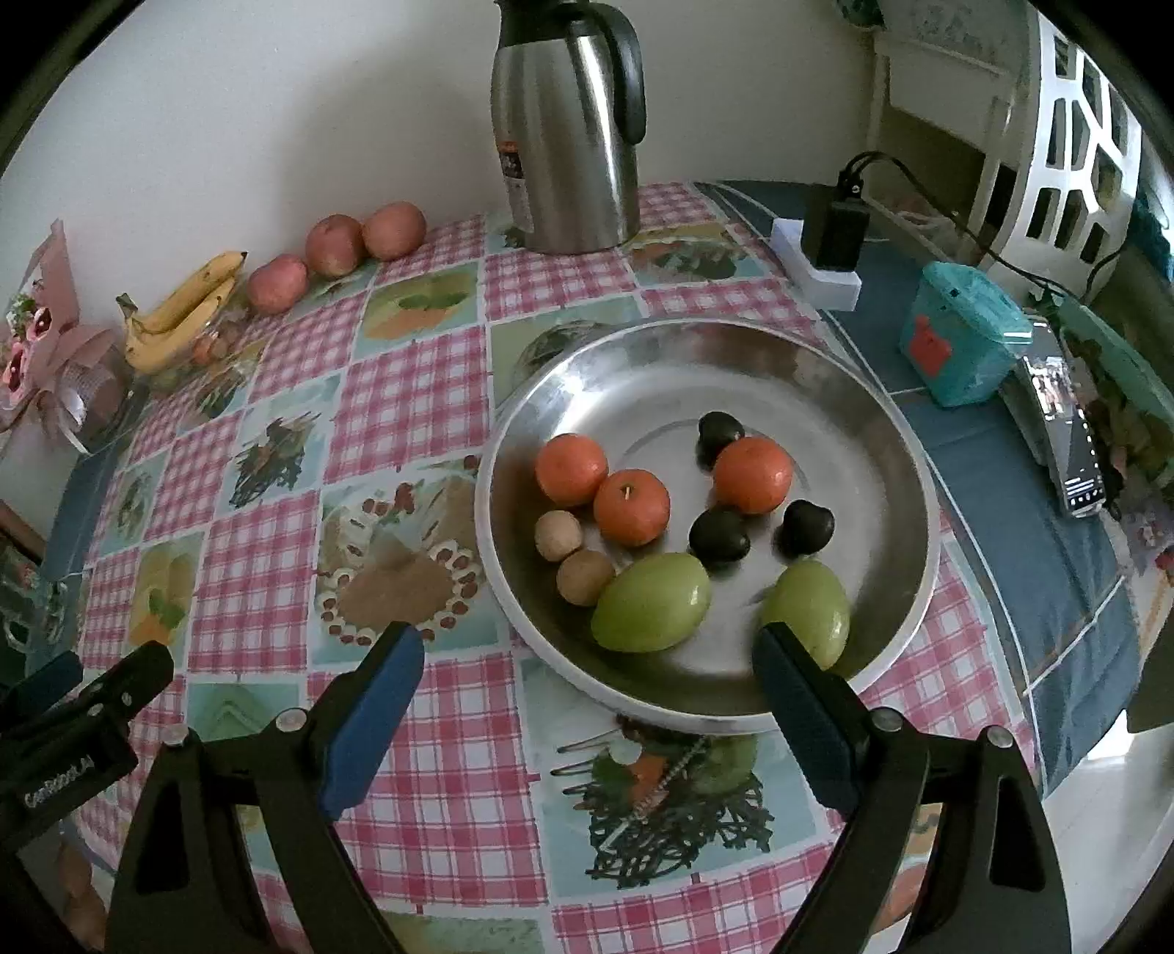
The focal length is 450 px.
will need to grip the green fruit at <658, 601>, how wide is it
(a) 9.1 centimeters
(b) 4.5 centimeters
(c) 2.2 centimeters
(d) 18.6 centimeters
(b) 4.5 centimeters
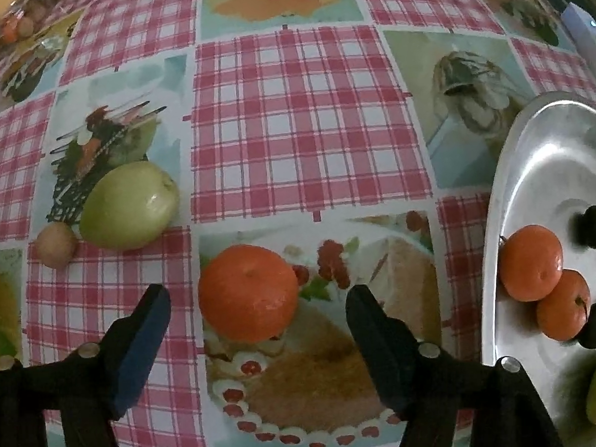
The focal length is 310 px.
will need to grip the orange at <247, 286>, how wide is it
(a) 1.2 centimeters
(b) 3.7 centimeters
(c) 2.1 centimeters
(b) 3.7 centimeters
